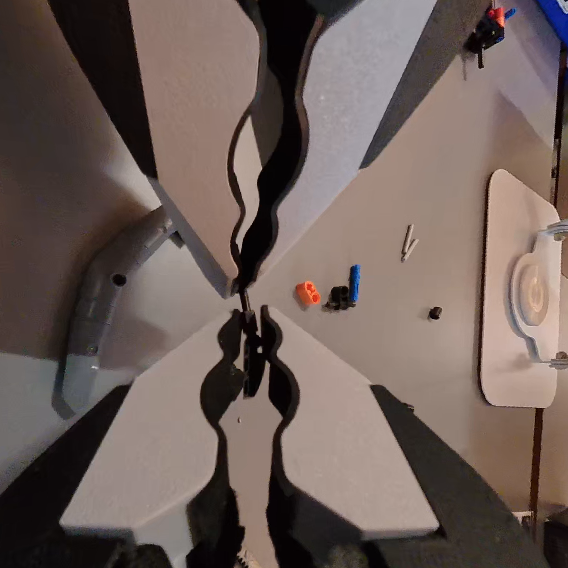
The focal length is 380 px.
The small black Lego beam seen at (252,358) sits 133 millimetres from the camera.
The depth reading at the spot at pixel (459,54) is 389 millimetres.
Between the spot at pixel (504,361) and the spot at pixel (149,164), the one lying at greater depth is the spot at pixel (504,361).
